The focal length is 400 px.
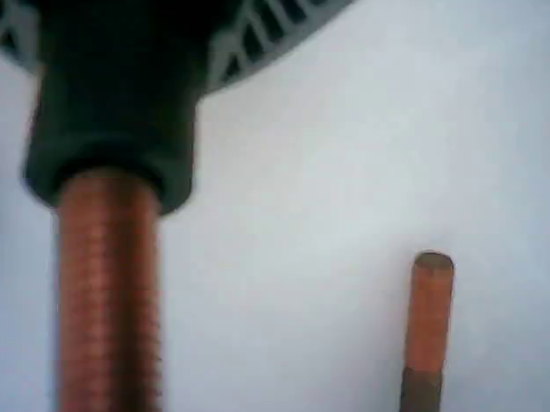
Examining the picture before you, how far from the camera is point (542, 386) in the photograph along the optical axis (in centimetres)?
18.5

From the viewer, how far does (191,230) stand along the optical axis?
8.50 inches

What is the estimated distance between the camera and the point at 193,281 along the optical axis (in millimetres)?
204

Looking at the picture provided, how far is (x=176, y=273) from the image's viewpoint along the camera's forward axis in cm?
20.5

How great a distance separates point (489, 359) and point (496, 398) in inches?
0.65

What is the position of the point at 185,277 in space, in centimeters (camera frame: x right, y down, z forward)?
(-4.6, 3.7, 20.5)

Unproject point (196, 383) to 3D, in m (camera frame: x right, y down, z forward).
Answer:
(-0.036, 0.081, 0.184)

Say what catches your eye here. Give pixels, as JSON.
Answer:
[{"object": "black sleeve", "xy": [112, 137]}]

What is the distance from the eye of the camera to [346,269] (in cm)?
20.8

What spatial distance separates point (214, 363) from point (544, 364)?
155mm

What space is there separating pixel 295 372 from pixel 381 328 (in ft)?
0.154

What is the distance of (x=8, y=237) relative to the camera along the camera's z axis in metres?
0.212

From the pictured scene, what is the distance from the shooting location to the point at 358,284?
0.673 ft

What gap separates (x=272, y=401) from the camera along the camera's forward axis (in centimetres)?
18.2
